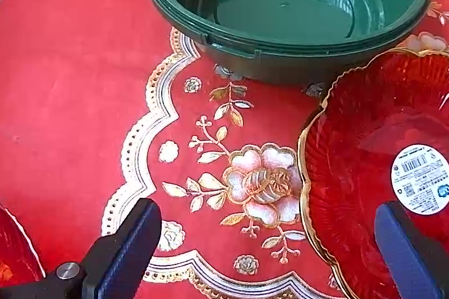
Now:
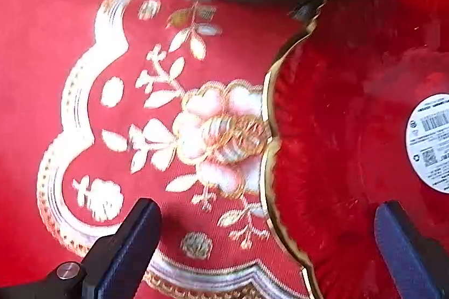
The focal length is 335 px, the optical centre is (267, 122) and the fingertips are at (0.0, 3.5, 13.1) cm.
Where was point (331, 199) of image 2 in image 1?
[344, 223]
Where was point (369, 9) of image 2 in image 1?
[363, 87]
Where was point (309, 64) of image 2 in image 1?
[325, 129]
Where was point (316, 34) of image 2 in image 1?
[328, 108]
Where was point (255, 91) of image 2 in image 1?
[283, 150]
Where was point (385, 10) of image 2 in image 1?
[374, 86]
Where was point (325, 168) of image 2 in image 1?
[341, 201]
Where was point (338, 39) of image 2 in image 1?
[343, 110]
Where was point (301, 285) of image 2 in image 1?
[327, 287]
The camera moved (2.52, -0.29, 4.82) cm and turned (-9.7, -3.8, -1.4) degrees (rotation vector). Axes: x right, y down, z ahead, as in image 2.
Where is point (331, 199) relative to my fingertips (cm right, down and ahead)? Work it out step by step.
Match in image 1: (344, 223)
Lens distortion: too large to triangulate
Depth by eye ≈ 11.1 cm
Right of the camera = (x - centre x) * depth / focal length = (331 - 267) * 11.1 / 335 = 2.1 cm
Down from the camera = (y - centre y) * depth / focal length = (199 - 122) * 11.1 / 335 = 2.6 cm
From the fingertips = (right, down, depth) - fingertips = (2.1, 2.6, 11.1) - (0.0, 3.5, 13.1) = (2.1, -0.9, -2.0) cm
Would the fingertips close on that exact spot? maybe
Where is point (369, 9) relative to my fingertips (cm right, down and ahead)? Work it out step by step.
Match in image 1: (363, 87)
Lens distortion: too large to triangulate
Depth by eye ≈ 12.2 cm
Right of the camera ≈ 4.0 cm
Down from the camera ≈ -4.5 cm
From the fingertips = (right, down, depth) - fingertips = (4.0, -4.5, 12.2) - (0.0, 3.5, 13.1) = (4.0, -8.0, -0.9) cm
Would the fingertips close on that exact spot? no
